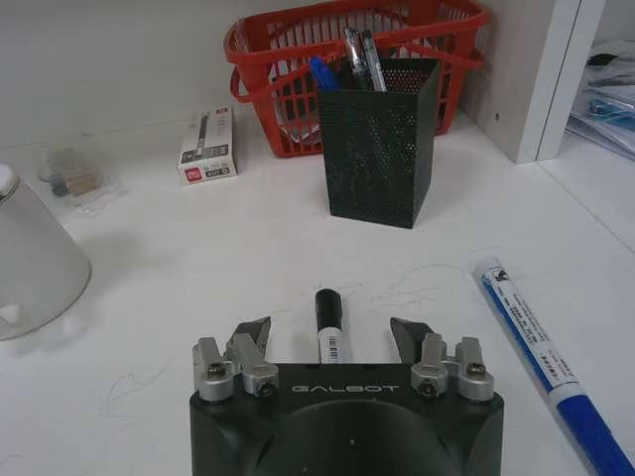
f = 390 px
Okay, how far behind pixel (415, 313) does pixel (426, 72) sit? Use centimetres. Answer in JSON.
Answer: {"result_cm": 4.5}
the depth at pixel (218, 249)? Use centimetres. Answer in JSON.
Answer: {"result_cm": 30.9}
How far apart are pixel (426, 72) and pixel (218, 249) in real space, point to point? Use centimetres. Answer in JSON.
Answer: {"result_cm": 20.7}
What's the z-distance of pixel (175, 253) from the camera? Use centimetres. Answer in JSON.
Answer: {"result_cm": 31.2}
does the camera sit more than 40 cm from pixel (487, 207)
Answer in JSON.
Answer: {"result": false}
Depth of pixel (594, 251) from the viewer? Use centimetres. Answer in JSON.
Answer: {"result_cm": 26.0}
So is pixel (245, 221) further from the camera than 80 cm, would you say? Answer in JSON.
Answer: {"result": false}
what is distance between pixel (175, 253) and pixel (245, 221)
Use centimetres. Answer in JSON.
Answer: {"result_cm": 6.3}
